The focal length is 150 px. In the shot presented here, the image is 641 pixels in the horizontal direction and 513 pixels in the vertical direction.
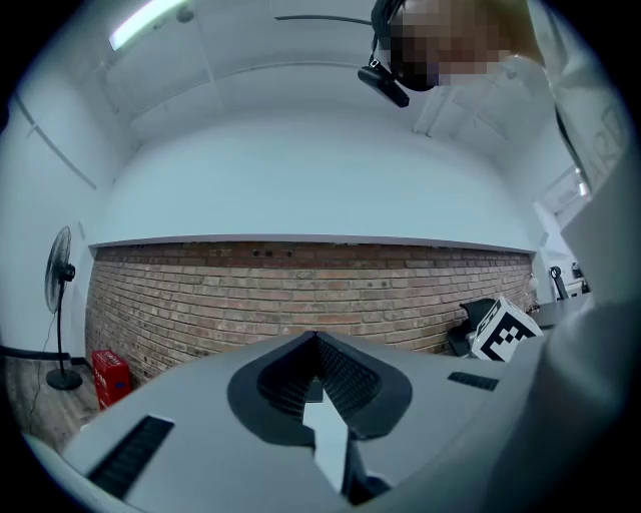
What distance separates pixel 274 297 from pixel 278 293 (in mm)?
31

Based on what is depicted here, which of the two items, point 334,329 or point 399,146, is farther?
point 399,146

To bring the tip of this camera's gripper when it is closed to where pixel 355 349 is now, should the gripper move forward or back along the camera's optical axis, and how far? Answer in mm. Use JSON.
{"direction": "back", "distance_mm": 31}

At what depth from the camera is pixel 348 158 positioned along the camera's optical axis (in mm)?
1006

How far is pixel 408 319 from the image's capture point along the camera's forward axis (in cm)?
78.6

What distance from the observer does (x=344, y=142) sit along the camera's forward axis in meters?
1.08

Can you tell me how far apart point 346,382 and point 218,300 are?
94.0 cm

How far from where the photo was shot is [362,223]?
2.676 ft

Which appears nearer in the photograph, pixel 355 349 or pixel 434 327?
pixel 355 349

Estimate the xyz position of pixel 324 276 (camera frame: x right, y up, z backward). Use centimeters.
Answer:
(2.1, -11.1, -84.7)

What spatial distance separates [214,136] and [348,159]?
4.450ft

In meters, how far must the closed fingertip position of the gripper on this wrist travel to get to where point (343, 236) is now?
0.72

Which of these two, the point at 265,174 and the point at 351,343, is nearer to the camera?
the point at 351,343

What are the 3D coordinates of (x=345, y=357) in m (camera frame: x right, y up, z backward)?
(0.014, -0.057, -0.075)

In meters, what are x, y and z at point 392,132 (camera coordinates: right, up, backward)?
(0.752, 1.299, -1.231)

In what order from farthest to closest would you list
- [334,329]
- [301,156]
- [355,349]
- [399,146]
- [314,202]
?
[399,146] → [301,156] → [314,202] → [334,329] → [355,349]

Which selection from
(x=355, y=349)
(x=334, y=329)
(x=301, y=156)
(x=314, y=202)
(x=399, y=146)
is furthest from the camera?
(x=399, y=146)

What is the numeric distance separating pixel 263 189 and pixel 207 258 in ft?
1.87

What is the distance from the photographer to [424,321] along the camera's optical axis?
786 mm

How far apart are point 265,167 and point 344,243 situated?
754 mm

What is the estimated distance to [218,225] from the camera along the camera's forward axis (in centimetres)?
76.6

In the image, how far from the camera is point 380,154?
1.06 meters

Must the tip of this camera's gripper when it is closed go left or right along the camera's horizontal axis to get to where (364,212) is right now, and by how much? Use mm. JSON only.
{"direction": "right", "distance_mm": 247}

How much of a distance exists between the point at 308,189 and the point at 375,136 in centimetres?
97.9

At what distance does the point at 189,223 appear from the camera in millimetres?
765

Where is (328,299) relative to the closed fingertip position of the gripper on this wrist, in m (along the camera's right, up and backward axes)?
(0.034, -0.179, -0.694)

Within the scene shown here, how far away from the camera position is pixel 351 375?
0.229 ft
